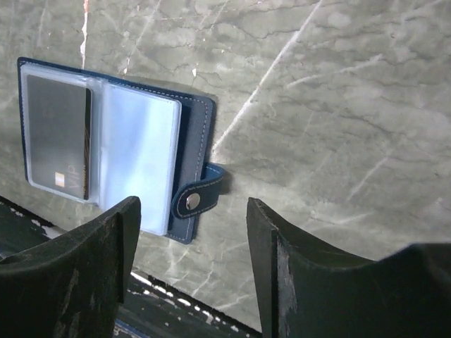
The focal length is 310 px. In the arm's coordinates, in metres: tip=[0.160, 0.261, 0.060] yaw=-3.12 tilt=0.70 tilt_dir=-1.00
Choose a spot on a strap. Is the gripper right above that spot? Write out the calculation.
Strap: at (196, 196)
Going straight down, the gripper lands at: (225, 178)
Offset right in the image: about -0.009 m
Offset up in the image: about -0.005 m
Image right, in the arm's axes = (cos(yaw), sin(yaw)) = (cos(-3.12), sin(-3.12)) = (-1.000, -0.022)
Image up, in the arm's axes = (-sin(yaw), cos(yaw)) = (0.022, -1.000)
Move = offset right * image right + offset up * image up = -0.009 * (-1.000, -0.022) + (-0.005) * (0.022, -1.000) = (0.009, 0.005) m
Target = tip + move = (0.160, 0.261) + (0.009, 0.005) = (0.169, 0.266) m
Length of the move = sqrt(0.009^2 + 0.005^2) = 0.010 m
Lined up (within 0.02 m)? 0.010 < 0.02, so yes
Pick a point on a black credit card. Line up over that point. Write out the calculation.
Black credit card: at (59, 100)
Going straight down, the gripper lands at: (225, 178)
Offset right in the image: about -0.119 m
Offset up in the image: about 0.046 m
Image right, in the arm's axes = (cos(yaw), sin(yaw)) = (cos(-3.12), sin(-3.12)) = (-1.000, -0.022)
Image up, in the arm's axes = (-sin(yaw), cos(yaw)) = (0.022, -1.000)
Move = offset right * image right + offset up * image up = -0.119 * (-1.000, -0.022) + 0.046 * (0.022, -1.000) = (0.120, -0.043) m
Target = tip + move = (0.160, 0.261) + (0.120, -0.043) = (0.280, 0.218) m
Length of the move = sqrt(0.120^2 + (-0.043)^2) = 0.127 m
Lined up already (within 0.02 m)? 0.127 >= 0.02, so no
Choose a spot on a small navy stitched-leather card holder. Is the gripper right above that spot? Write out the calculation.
Small navy stitched-leather card holder: at (138, 124)
Going straight down, the gripper lands at: (225, 178)
Offset right in the image: about -0.053 m
Offset up in the image: about 0.032 m
Image right, in the arm's axes = (cos(yaw), sin(yaw)) = (cos(-3.12), sin(-3.12)) = (-1.000, -0.022)
Image up, in the arm's axes = (-sin(yaw), cos(yaw)) = (0.022, -1.000)
Move = offset right * image right + offset up * image up = -0.053 * (-1.000, -0.022) + 0.032 * (0.022, -1.000) = (0.054, -0.031) m
Target = tip + move = (0.160, 0.261) + (0.054, -0.031) = (0.214, 0.230) m
Length of the move = sqrt(0.054^2 + (-0.031)^2) = 0.062 m
Lined up (within 0.02 m)? 0.062 >= 0.02, so no
